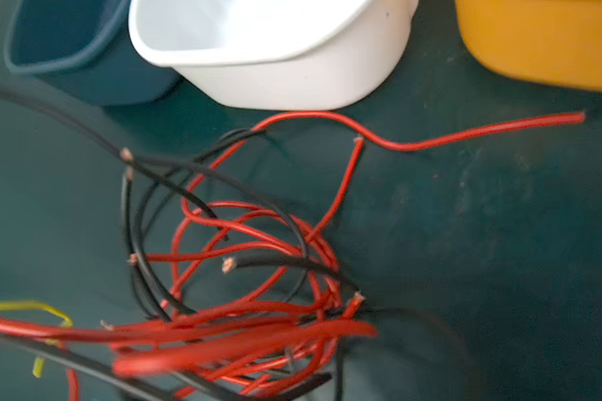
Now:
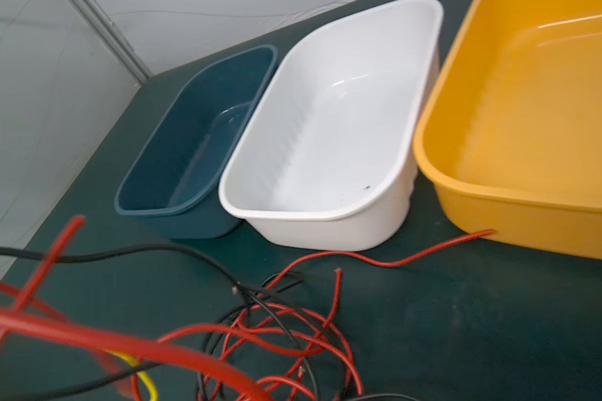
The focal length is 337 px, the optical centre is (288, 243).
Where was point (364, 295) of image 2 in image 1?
[340, 172]
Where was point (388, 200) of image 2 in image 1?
[378, 17]
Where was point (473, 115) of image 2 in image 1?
out of view
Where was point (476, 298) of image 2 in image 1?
[495, 171]
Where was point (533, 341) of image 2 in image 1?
[569, 231]
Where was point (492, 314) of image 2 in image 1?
[515, 193]
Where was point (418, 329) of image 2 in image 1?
[410, 216]
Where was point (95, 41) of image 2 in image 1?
out of view
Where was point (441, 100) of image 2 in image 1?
out of view
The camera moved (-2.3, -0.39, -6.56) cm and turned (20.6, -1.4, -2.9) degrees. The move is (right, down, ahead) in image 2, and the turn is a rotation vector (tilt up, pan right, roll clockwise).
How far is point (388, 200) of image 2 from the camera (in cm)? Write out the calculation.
Match in image 1: (378, 17)
Lens distortion: small, but non-square pixels can throw off triangulation
Depth by eye: about 22.8 cm
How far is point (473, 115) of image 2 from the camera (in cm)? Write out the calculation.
Match in image 1: out of view, so can't triangulate
Depth by eye: about 27.9 cm
